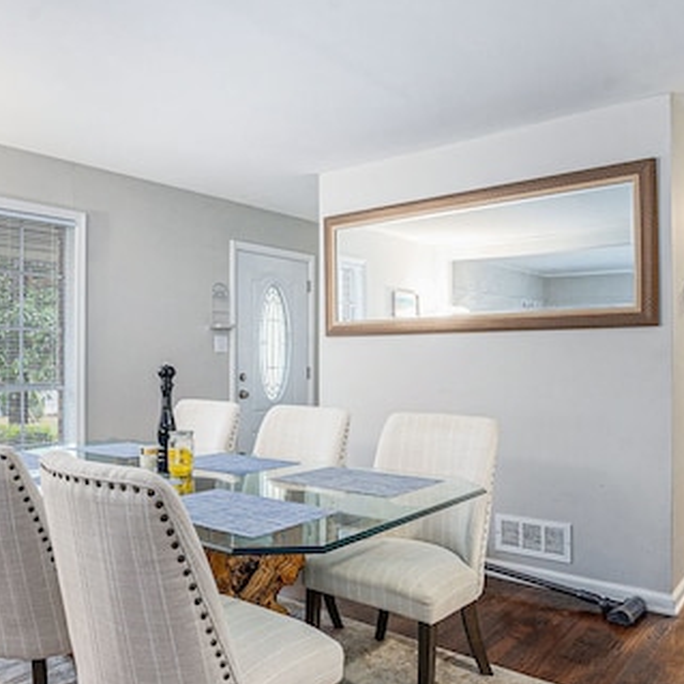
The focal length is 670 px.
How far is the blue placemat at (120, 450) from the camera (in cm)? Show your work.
Opposite edges: (84, 450), (155, 450)
Real span ≈ 32.6 cm
Span in pixels = 155 - 84 = 71 px
Distance = focal length × real span / span in pixels = 670 × 32.6 / 71 = 307.6 cm
